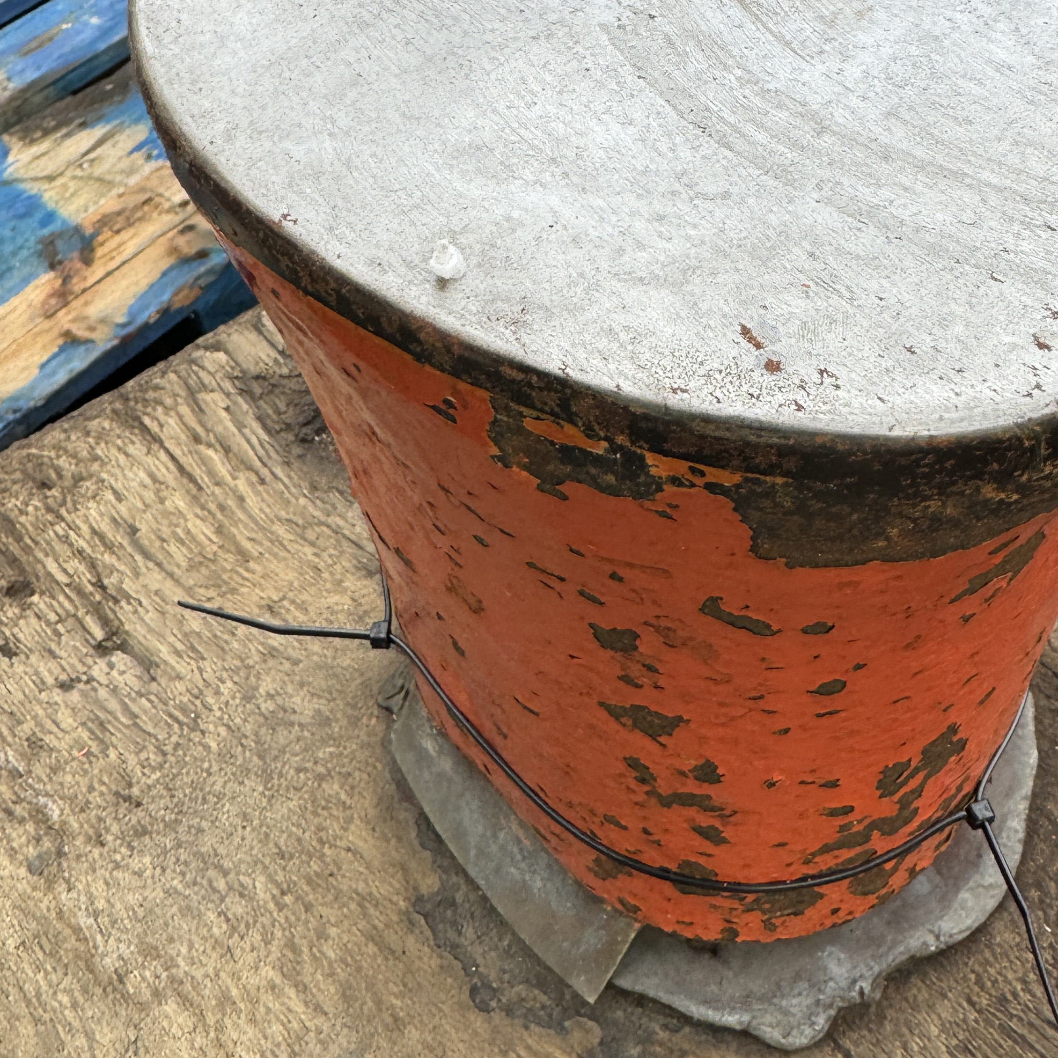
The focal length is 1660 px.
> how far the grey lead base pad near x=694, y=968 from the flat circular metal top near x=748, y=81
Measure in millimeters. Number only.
347
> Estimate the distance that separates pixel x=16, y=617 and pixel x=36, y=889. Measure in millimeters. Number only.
127
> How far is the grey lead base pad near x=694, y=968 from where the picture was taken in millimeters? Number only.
617
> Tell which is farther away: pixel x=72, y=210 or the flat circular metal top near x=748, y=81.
pixel x=72, y=210
